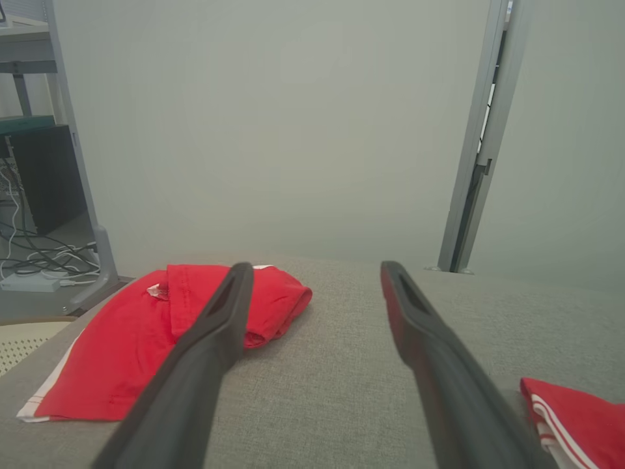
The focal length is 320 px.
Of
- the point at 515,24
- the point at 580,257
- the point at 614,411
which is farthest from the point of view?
the point at 580,257

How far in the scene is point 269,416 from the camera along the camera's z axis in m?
0.233

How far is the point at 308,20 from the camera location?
25.15 inches

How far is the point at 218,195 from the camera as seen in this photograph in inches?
32.41

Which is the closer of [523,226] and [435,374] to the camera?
[435,374]

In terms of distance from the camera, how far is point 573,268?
0.690 m

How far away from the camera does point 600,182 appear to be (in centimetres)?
61.8

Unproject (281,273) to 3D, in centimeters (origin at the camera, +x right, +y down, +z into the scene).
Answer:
(-3.3, 4.2, 33.8)

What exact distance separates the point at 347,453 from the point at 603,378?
0.242 meters

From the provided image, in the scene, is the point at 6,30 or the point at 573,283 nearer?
the point at 573,283

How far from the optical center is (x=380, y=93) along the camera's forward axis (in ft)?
2.150

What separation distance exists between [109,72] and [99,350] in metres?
0.760

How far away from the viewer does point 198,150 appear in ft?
2.599

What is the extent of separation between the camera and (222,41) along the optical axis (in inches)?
27.17

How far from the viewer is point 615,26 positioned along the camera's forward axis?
530mm

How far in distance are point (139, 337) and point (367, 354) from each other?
204mm

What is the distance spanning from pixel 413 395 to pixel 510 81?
24.67 inches

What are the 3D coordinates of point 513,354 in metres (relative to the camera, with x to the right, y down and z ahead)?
(0.192, 0.114, 0.291)

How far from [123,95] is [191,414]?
36.34 inches

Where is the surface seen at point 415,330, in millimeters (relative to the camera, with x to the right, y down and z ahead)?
(25, 23, 76)

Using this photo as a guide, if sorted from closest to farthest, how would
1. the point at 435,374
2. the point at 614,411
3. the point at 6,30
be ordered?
1. the point at 435,374
2. the point at 614,411
3. the point at 6,30

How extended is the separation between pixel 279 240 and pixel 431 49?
0.529m
